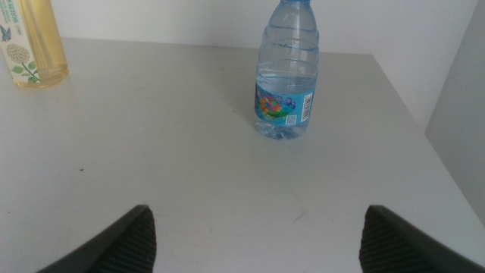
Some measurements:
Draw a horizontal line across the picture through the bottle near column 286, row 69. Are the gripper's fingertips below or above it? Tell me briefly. In the picture, the gripper's fingertips are below the bottle near column 286, row 69.
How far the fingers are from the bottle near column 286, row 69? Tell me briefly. Looks like 10 in.
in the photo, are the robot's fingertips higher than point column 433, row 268 Yes.
